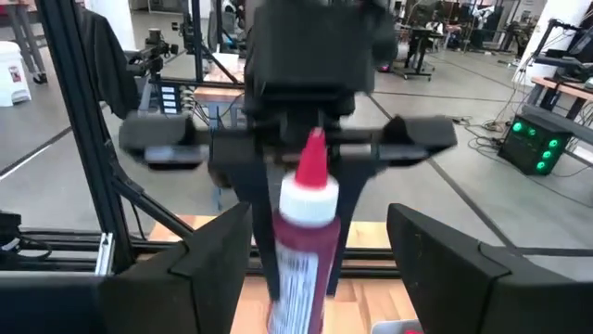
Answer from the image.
Work out which of point column 219, row 111 and the small bottle seen at column 301, row 246 is closer to the camera.
small bottle seen at column 301, row 246
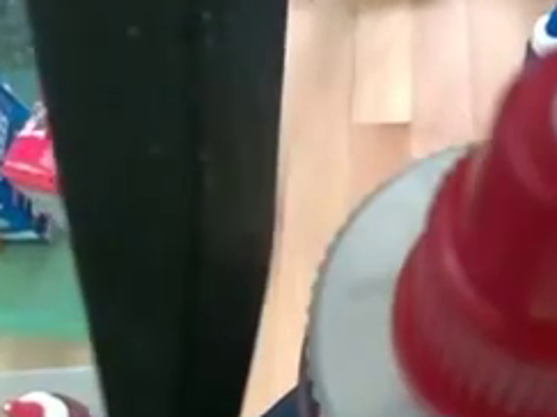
Work out which of point column 326, row 145 and point column 10, row 168 is closer to the camera.
point column 10, row 168
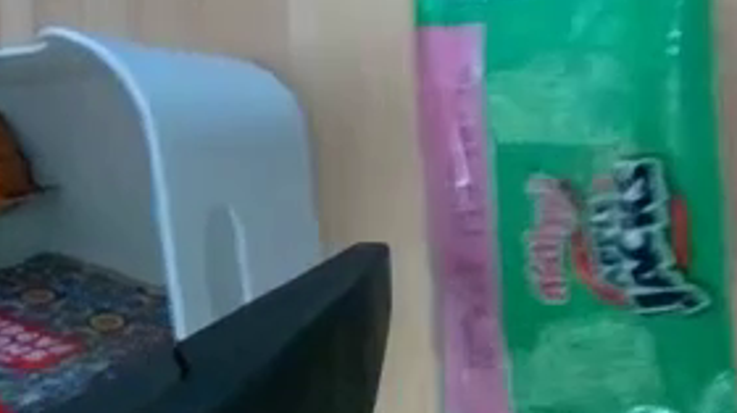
Work out which of point column 317, row 17 and point column 175, row 111 is closer to the camera.
point column 175, row 111
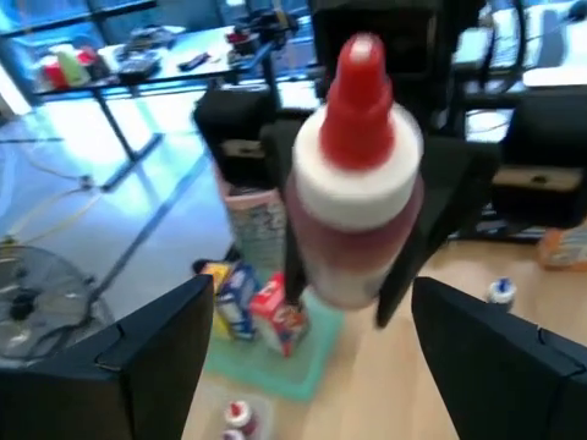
Work out which of the green tray seen at column 301, row 348 and the bottle seen at column 356, row 183 is closer to the camera.
bottle
